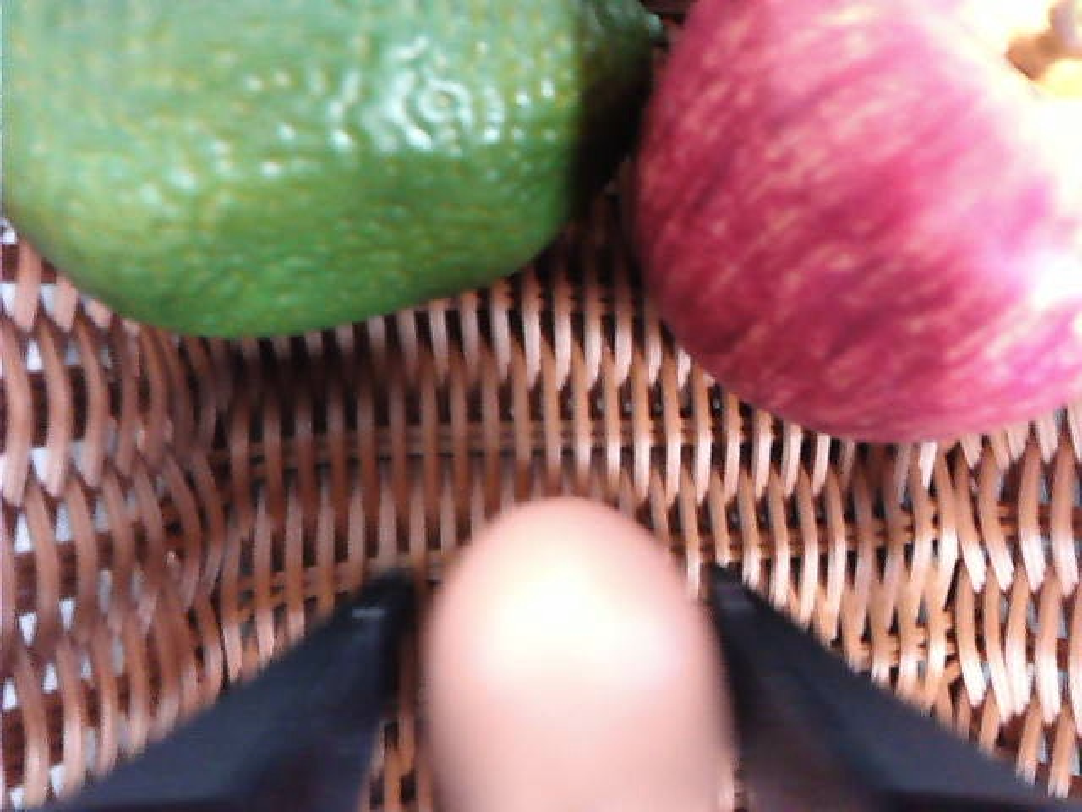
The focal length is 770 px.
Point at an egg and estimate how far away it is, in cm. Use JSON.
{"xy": [572, 660], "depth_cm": 9.4}
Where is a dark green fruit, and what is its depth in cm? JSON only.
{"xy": [239, 168], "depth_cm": 8.1}
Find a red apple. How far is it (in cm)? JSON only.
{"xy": [857, 185], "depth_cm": 7.0}
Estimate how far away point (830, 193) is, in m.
0.07
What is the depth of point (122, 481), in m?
0.12
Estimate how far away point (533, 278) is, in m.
0.13
